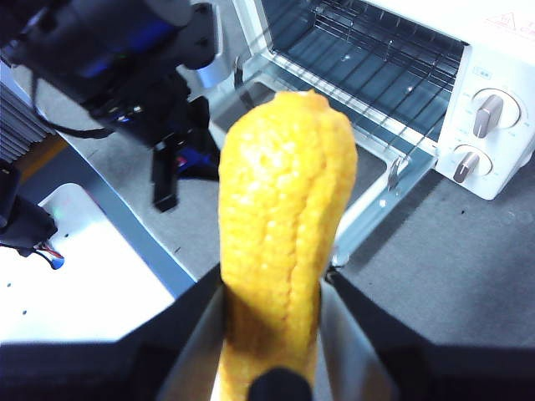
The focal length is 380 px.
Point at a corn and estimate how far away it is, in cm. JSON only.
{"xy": [288, 164], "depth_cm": 9.2}
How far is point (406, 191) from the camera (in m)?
0.416
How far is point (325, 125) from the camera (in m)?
0.096
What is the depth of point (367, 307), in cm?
9.8
